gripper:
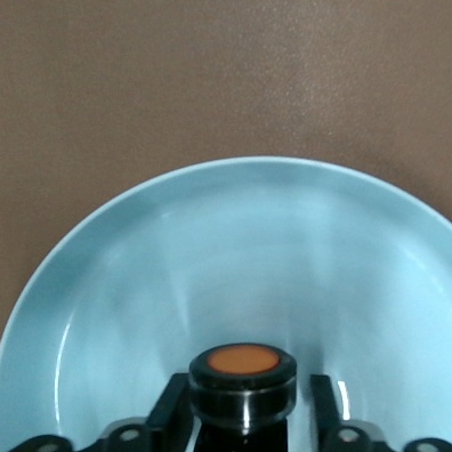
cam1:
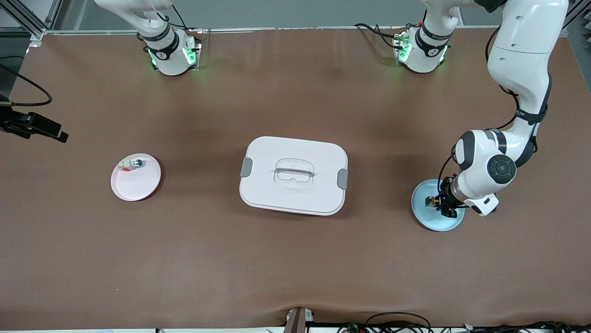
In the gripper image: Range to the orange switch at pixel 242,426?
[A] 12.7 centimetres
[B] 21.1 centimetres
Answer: A
